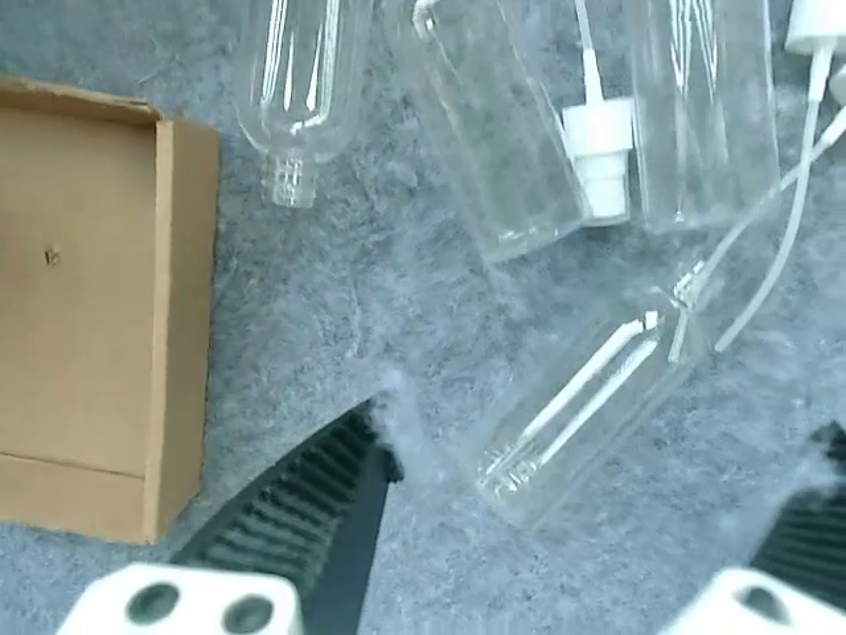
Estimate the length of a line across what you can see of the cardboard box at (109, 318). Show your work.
True size: about 15.7 cm
Endpoints: (109, 95), (109, 539)
Apparent size = 539 - 95 = 444 px
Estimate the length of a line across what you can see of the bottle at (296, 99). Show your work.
True size: about 4.8 cm
Endpoints: (235, 92), (360, 107)
Apparent size = sqrt((360 - 235)^2 + (107 - 92)^2) = 126 px
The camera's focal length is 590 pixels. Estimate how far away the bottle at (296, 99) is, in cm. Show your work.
Depth = focal length * true size / apparent size = 590 * 4.8 / 126 = 22.5 cm
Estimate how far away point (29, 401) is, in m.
0.258
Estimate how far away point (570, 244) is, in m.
0.228
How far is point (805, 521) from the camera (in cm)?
8.2
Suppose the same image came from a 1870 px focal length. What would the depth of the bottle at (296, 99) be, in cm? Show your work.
Depth = focal length * true size / apparent size = 1870 * 4.8 / 126 = 71.2 cm
